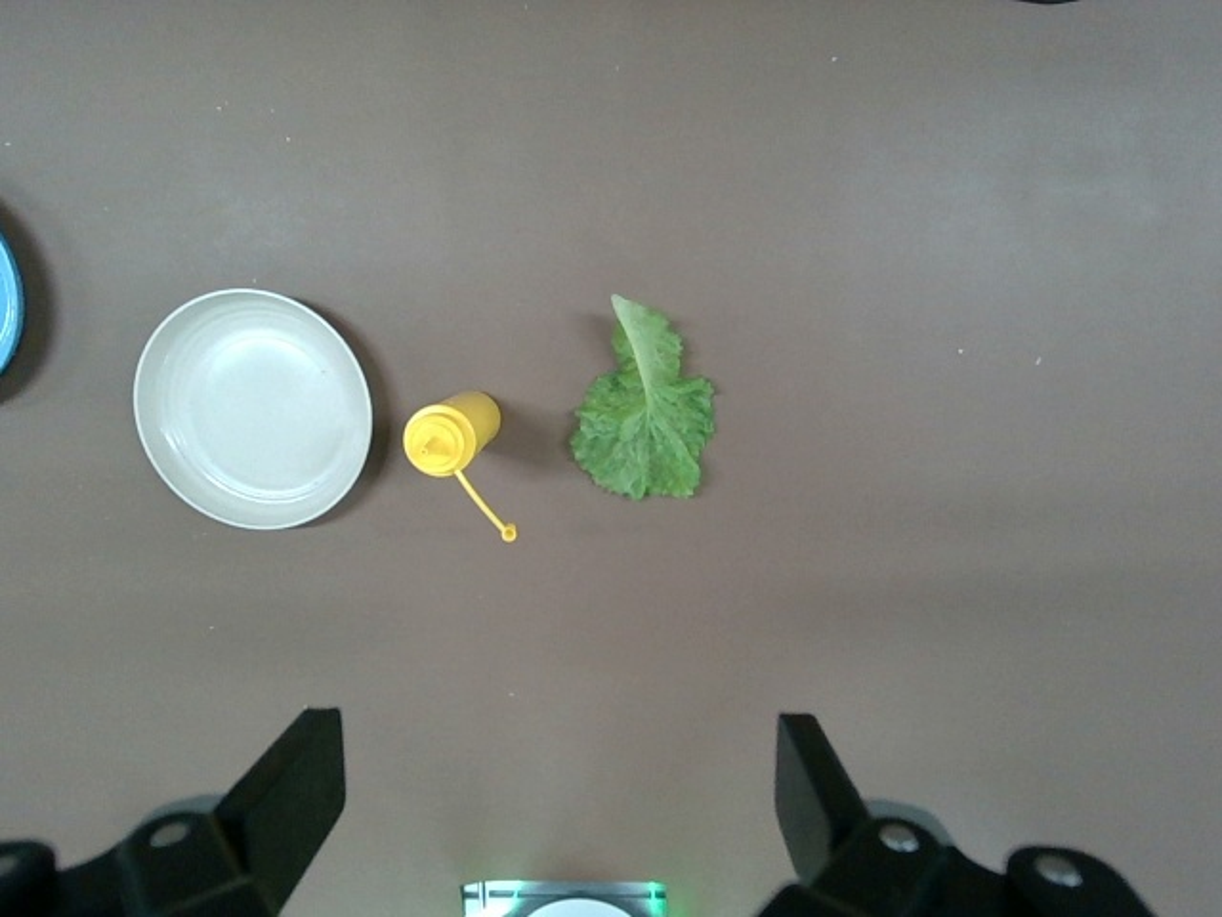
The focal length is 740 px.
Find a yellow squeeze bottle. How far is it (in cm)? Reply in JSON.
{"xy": [447, 434], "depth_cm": 47.6}
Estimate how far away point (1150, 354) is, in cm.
60.1
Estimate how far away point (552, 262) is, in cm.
59.9
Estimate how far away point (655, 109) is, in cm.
57.5
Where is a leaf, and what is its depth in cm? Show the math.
Pixel: (642, 434)
Opposite edges: (623, 493), (674, 333)
Size in pixels = sqrt((674 - 623)^2 + (493 - 333)^2) = 168 px
Real size: about 13.9 cm
Depth = focal length * real size / size in pixels = 740 * 13.9 / 168 = 61.2 cm
